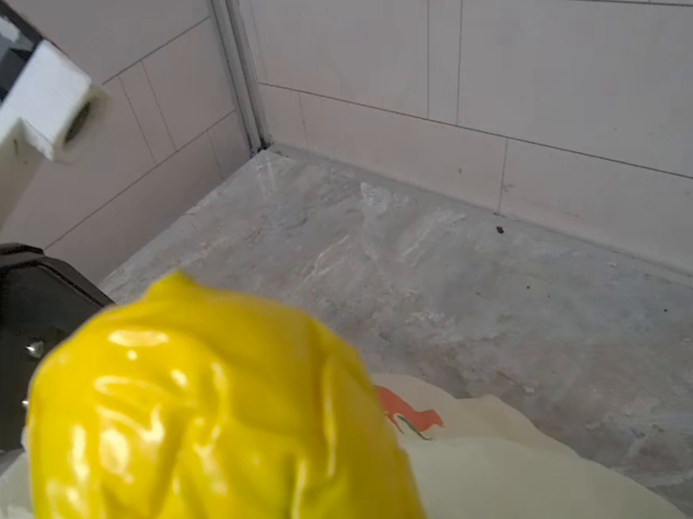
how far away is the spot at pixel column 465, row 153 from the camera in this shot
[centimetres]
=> 63.9 cm
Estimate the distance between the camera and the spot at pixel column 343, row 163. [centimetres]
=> 78.4 cm
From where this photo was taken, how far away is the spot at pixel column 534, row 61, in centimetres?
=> 54.7 cm
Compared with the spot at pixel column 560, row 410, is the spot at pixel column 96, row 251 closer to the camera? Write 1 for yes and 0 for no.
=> 0
